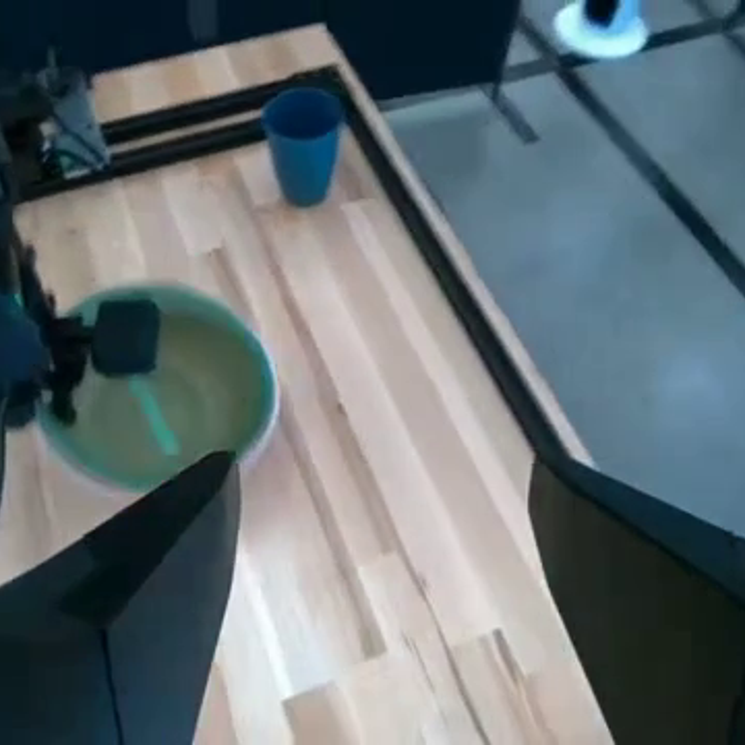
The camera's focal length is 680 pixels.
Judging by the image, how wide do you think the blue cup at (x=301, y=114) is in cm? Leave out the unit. 6.7
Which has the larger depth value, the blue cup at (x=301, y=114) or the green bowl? blue cup
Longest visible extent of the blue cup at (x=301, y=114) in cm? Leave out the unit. 11.6
